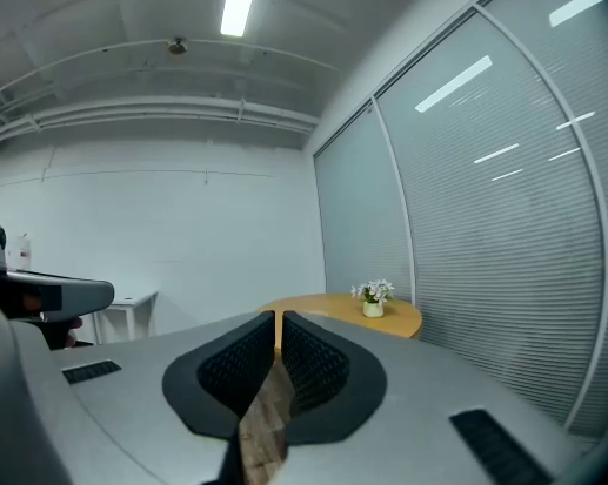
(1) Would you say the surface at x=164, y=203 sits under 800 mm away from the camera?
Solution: No
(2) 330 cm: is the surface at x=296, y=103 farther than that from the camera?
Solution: No
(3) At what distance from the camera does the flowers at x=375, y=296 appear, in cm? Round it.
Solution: 86 cm
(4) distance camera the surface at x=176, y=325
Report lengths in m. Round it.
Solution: 1.52 m
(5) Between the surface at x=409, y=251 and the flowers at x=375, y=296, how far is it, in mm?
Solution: 471 mm
